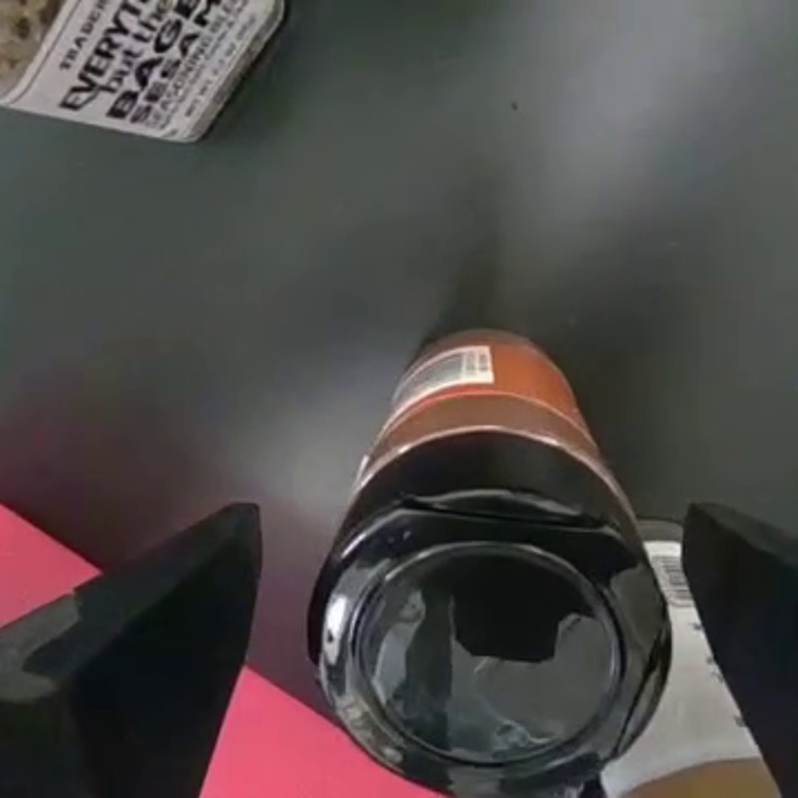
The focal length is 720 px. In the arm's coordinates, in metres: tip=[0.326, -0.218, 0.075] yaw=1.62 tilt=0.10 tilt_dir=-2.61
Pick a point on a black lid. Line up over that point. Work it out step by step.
Black lid: pixel (493, 643)
Going straight down, the gripper lands at: (476, 530)
Gap right in the picture ≈ 0.001 m
Gap up in the picture ≈ -0.002 m
Picture right, in the arm's axes = (cos(yaw), sin(yaw)) = (cos(1.62), sin(1.62)) = (-0.049, 0.999)
Picture up, in the arm's axes = (-sin(yaw), cos(yaw)) = (-0.999, -0.049)
Move = gap right · picture right + gap up · picture up = 0.001 · (-0.049, 0.999) + (-0.002) · (-0.999, -0.049) = (0.002, 0.001) m
Goal = tip + move = (0.326, -0.218) + (0.002, 0.001) = (0.328, -0.217) m
Length of the move = √(0.002² + 0.001²) = 0.002 m
Lined up already (within 0.02 m)? 0.002 < 0.02, so yes
